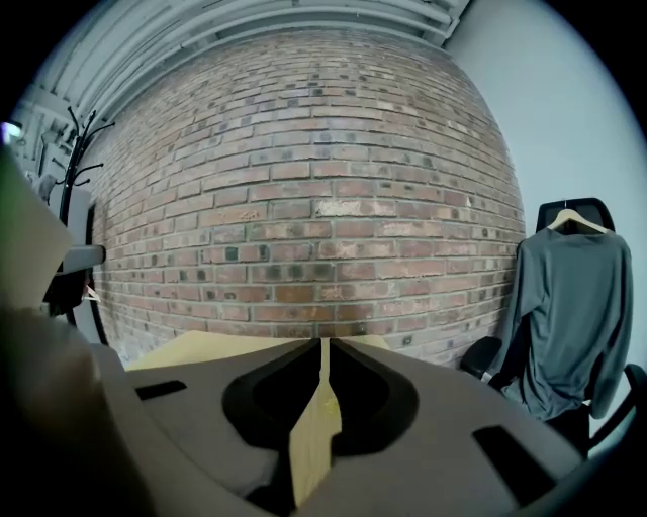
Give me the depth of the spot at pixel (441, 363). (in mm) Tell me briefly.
The spot at pixel (441, 363) sits about 436 millimeters away.

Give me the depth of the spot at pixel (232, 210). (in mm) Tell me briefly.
The spot at pixel (232, 210) sits about 399 millimeters away.

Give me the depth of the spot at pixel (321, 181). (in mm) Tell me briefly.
The spot at pixel (321, 181) sits about 399 millimeters away.

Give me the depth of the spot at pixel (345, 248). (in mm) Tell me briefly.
The spot at pixel (345, 248) sits about 410 millimeters away.

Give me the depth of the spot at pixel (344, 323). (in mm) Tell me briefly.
The spot at pixel (344, 323) sits about 422 millimeters away.

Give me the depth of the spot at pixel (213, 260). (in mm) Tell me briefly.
The spot at pixel (213, 260) sits about 407 millimeters away.

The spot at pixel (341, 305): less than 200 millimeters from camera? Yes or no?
No.

